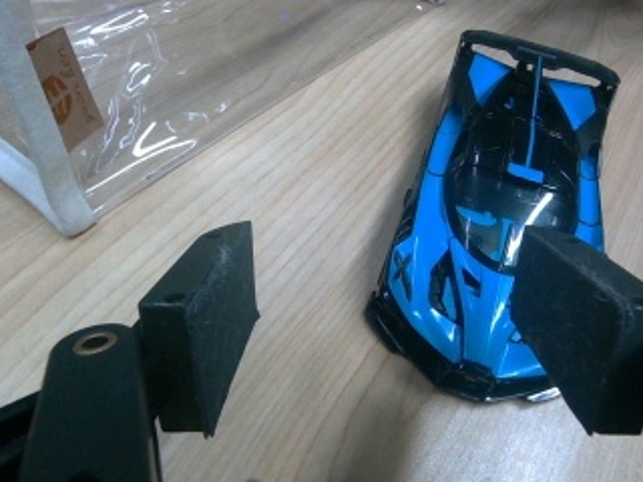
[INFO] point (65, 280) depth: 6 inches
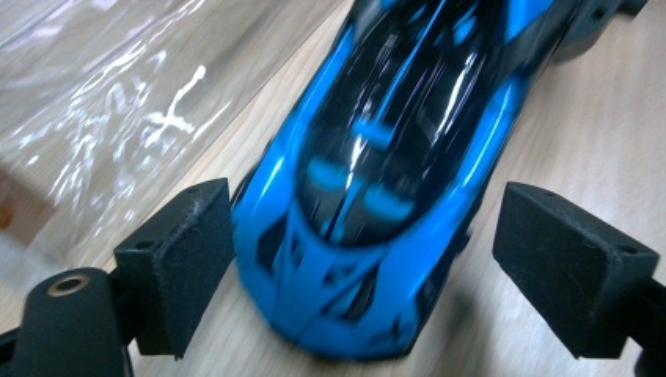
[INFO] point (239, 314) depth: 5 inches
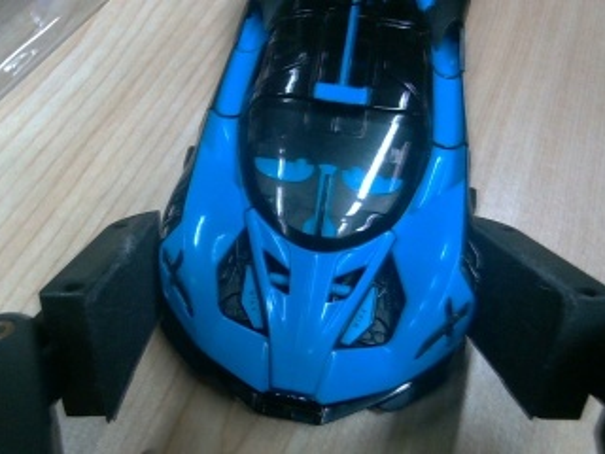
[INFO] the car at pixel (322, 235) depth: 3 inches
